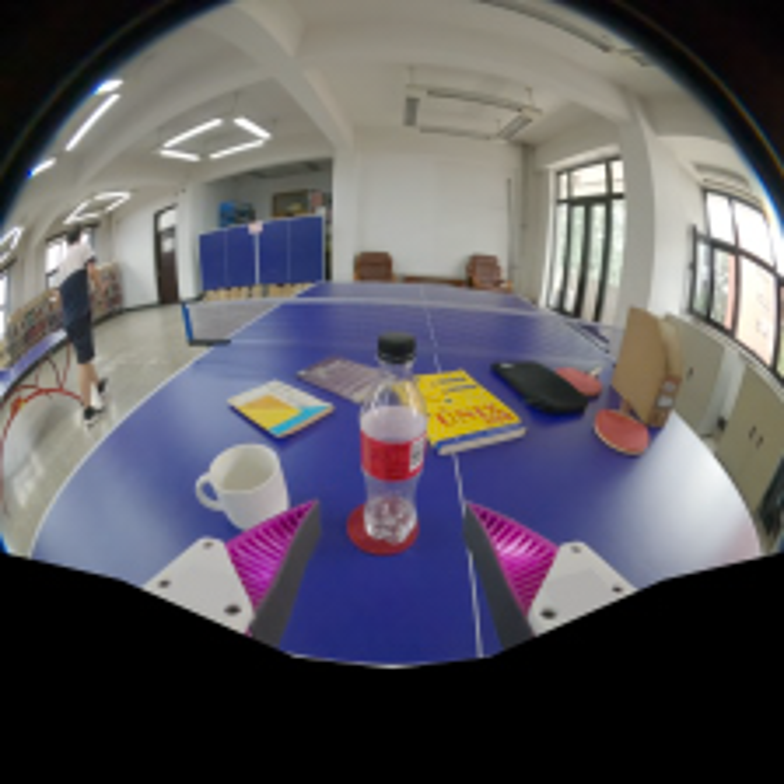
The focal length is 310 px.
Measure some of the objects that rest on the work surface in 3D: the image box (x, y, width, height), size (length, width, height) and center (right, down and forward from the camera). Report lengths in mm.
- white mug: [196, 444, 94, 84], [110, 90, 89], [-182, 131, 331] mm

